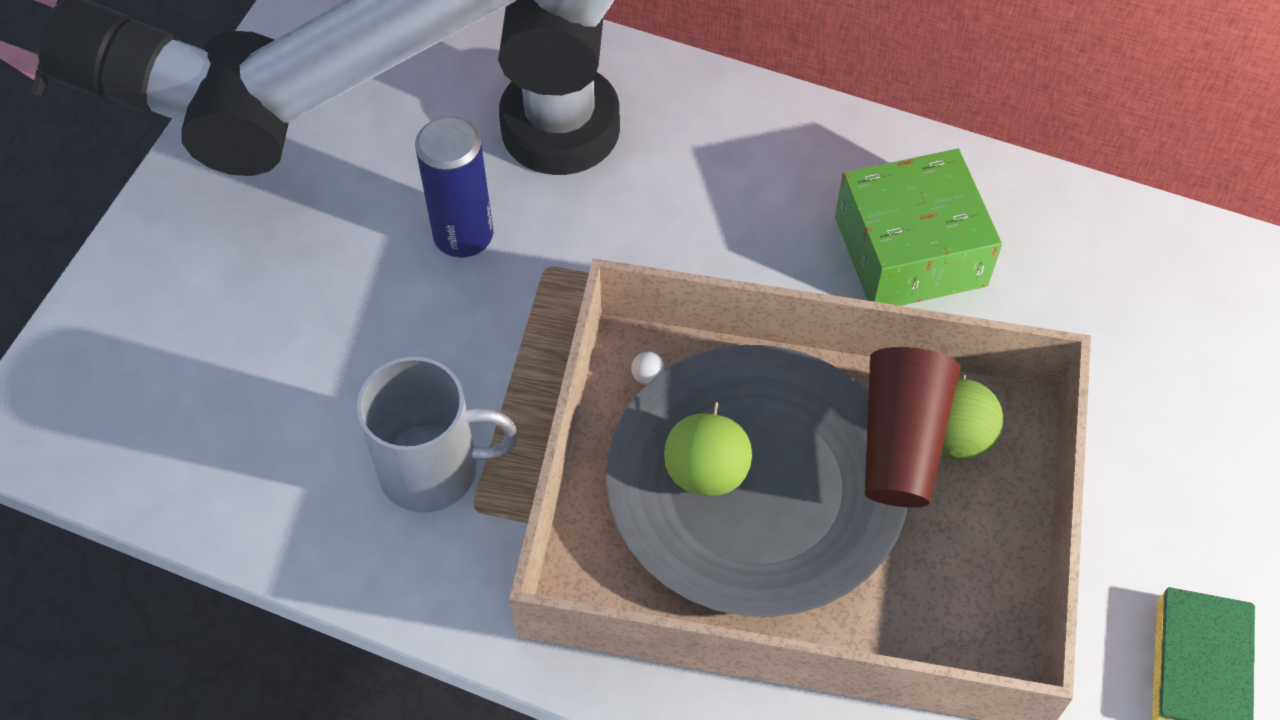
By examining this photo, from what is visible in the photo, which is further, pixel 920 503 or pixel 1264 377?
pixel 1264 377

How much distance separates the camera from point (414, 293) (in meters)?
1.36

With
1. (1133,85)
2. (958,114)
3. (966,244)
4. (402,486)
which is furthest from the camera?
(958,114)

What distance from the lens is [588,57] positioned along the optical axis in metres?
1.30

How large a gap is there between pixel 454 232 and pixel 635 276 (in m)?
0.17

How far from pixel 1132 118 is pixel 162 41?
90.8cm

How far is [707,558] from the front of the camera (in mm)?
1219

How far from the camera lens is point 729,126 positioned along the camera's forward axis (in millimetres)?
1453

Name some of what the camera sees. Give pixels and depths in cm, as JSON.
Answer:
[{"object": "plate", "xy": [785, 495], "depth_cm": 124.9}, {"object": "bulb", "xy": [647, 367], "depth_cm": 128.6}]

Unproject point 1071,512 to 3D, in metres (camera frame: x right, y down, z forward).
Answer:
(0.319, 0.113, 1.174)

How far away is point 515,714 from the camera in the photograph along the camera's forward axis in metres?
2.14

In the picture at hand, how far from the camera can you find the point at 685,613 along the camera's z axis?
120.6 cm

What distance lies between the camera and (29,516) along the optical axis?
229.3cm

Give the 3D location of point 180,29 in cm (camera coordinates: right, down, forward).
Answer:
(-80.2, -57.7, 276.9)

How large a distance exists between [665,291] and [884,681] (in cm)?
36.2

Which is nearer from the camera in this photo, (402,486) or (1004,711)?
(1004,711)

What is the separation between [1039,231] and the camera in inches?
54.83

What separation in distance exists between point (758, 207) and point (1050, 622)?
1.464 ft
